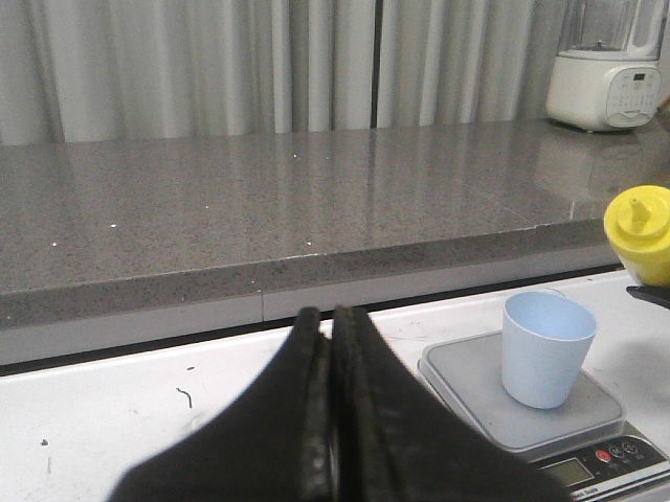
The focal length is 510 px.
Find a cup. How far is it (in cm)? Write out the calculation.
Location: (544, 350)
Endpoints: (549, 291), (549, 408)
Span in the image = 408 − 291 = 117 px
Actual span ≈ 10.3 cm
Depth = focal length × actual span / span in the image = 510 × 10.3 / 117 = 44.9 cm
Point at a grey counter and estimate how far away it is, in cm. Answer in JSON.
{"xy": [263, 209], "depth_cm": 73.8}
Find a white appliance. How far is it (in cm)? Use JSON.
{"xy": [606, 78], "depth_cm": 114.9}
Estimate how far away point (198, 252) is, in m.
0.61
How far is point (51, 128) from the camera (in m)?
1.08
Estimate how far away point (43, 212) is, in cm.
71.3
